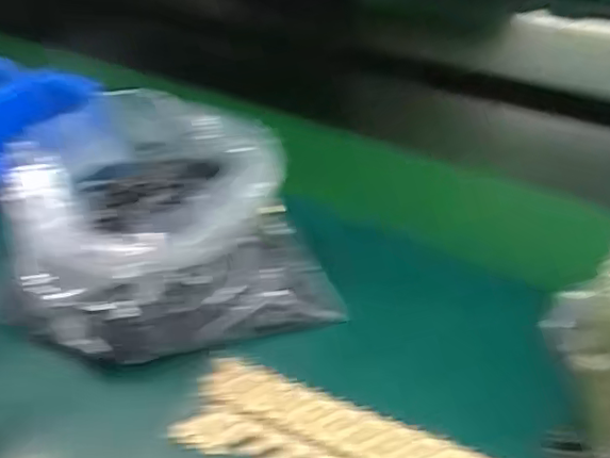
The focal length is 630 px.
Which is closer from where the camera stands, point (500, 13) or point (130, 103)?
point (130, 103)

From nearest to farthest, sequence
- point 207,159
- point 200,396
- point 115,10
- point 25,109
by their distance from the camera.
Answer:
1. point 200,396
2. point 207,159
3. point 25,109
4. point 115,10

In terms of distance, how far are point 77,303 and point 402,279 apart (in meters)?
0.245

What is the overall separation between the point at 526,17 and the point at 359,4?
0.869 ft

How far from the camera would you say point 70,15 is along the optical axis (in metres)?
1.035

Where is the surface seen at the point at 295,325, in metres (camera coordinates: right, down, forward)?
(-0.007, 0.068, 0.441)

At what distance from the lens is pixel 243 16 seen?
96.1 cm

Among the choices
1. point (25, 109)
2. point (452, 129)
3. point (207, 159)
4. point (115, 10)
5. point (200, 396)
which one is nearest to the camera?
point (200, 396)

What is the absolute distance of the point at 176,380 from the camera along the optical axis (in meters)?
0.427

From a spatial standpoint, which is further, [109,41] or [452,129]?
[109,41]

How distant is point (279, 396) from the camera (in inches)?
15.82

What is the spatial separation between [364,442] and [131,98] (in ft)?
1.019

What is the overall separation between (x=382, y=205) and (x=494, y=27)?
60.6 cm

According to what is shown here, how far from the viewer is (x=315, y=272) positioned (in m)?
0.462

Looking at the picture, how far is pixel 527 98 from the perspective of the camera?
696 millimetres

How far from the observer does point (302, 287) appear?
17.74 inches

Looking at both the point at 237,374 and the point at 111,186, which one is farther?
the point at 111,186

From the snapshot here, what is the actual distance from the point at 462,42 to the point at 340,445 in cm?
85.9

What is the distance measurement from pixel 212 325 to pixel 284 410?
0.081 m

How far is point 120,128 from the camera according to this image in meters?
0.503

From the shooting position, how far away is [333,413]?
38.8 centimetres

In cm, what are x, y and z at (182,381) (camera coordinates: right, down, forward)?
(-8.2, 10.3, 42.4)

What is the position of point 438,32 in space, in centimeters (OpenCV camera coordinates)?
(23.0, -33.9, 108.2)
